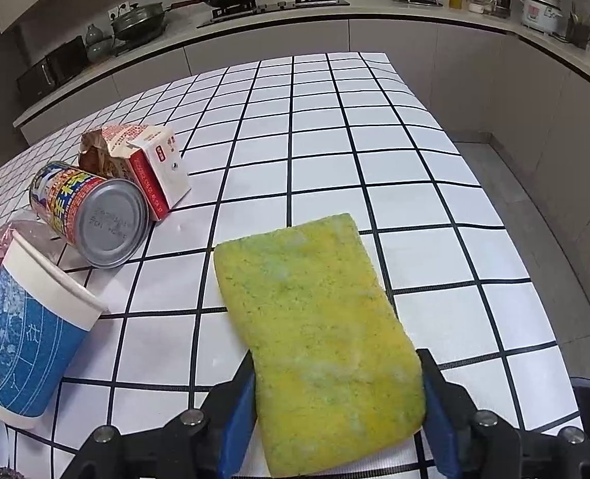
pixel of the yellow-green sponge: [318, 332]
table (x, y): [384, 152]
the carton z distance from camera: 7.0 inches
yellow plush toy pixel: Not in this picture
